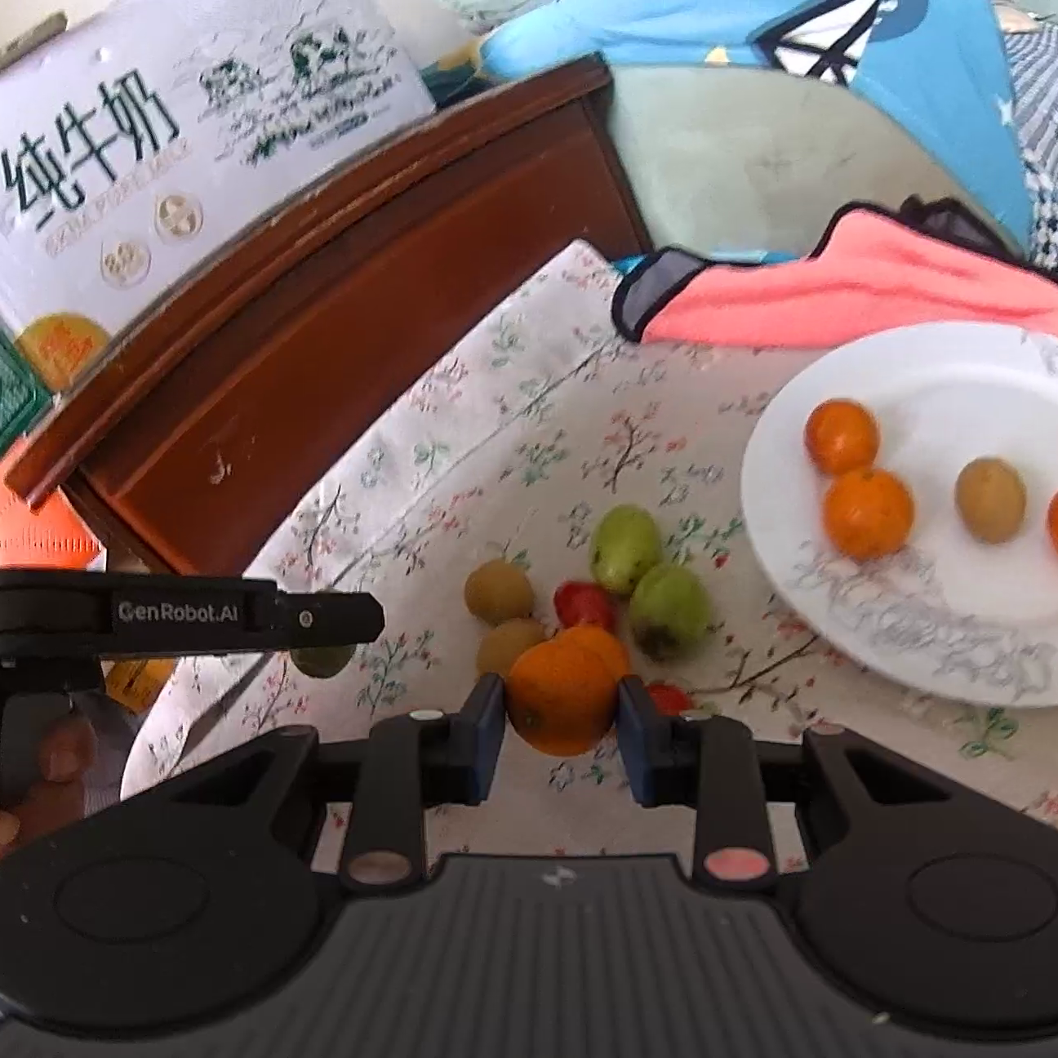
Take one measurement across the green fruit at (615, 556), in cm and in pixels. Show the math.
True size ~ 3.3 cm
Endpoints: (595, 579), (651, 517)
Apparent size = sqrt((651 - 595)**2 + (579 - 517)**2) = 84 px
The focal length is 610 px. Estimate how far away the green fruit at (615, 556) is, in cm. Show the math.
Distance from the camera = focal length * true size / apparent size = 610 * 3.3 / 84 = 24.0 cm
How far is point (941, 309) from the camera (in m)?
0.26
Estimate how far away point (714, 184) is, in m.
0.40
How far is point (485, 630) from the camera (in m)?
0.26
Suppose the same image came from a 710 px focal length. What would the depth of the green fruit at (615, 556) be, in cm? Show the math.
Distance from the camera = focal length * true size / apparent size = 710 * 3.3 / 84 = 27.9 cm
